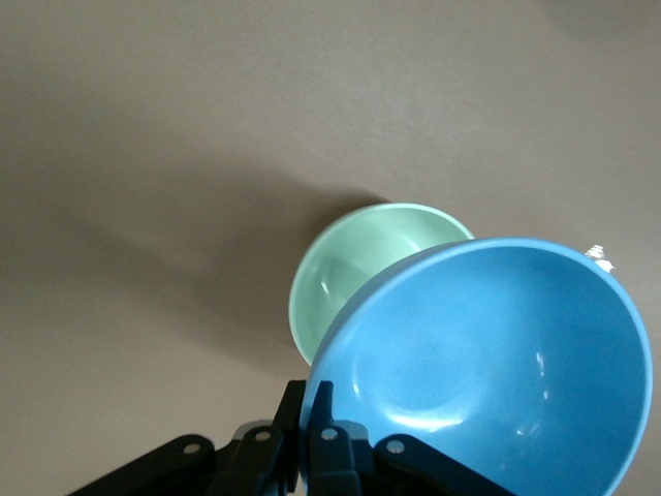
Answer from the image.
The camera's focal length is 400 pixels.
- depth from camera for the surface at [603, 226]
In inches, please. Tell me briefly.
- The camera sees the surface at [603, 226] at a depth of 13.2 inches.
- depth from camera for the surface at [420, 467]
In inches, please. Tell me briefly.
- The camera sees the surface at [420, 467] at a depth of 3.9 inches.
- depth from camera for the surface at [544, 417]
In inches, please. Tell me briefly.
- The camera sees the surface at [544, 417] at a depth of 6.4 inches.
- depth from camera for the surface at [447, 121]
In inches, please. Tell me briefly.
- The camera sees the surface at [447, 121] at a depth of 11.1 inches.
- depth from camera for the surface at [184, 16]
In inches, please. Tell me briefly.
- The camera sees the surface at [184, 16] at a depth of 9.1 inches.
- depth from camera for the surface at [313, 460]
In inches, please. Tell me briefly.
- The camera sees the surface at [313, 460] at a depth of 3.9 inches.
